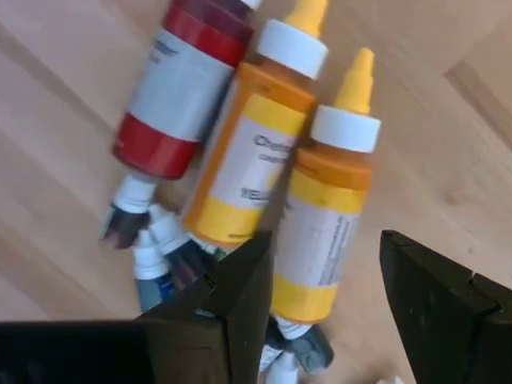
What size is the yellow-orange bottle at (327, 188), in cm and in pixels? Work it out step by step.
Physical size ≈ 12.1 cm
Opposite edges: (294, 322), (363, 48)
Apparent size = √((363 − 294)² + (322 − 48)²) = 283 px
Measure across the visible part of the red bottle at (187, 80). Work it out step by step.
Physical size ≈ 3.2 cm
Opposite edges: (147, 64), (223, 95)
Apparent size = √((223 − 147)² + (95 − 64)²) = 82 px
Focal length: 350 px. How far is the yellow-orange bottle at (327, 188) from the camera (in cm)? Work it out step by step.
Distance = focal length × physical size / apparent size = 350 × 12.1 / 283 = 15.0 cm
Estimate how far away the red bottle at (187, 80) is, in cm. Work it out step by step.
Distance = focal length × physical size / apparent size = 350 × 3.2 / 82 = 13.7 cm
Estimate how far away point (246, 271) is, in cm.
7.7
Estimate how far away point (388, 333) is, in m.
0.189
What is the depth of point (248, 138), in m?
0.137
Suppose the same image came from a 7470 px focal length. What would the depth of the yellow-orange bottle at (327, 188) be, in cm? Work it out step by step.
Distance = focal length × physical size / apparent size = 7470 × 12.1 / 283 = 319.4 cm
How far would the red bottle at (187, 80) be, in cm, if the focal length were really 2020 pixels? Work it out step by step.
Distance = focal length × physical size / apparent size = 2020 × 3.2 / 82 = 78.8 cm
